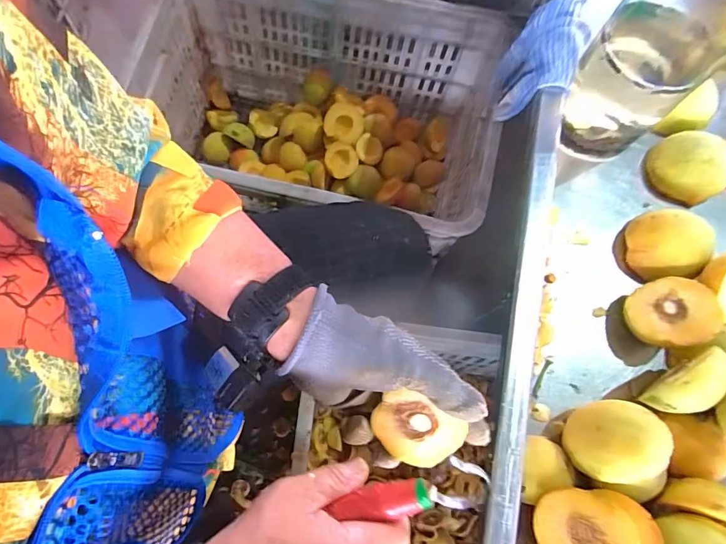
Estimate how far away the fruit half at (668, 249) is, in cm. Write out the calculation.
Endpoints: (621, 244), (715, 244)
Physical size: about 8.2 cm
Apparent size = 715 - 621 = 94 px
Focal length: about 430 px
Depth = focal length * physical size / apparent size = 430 * 8.2 / 94 = 37.5 cm
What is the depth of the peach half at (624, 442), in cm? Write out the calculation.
Endpoints: (560, 442), (673, 442)
Physical size: about 8.5 cm
Apparent size = 673 - 560 = 113 px
Depth = focal length * physical size / apparent size = 430 * 8.5 / 113 = 32.3 cm
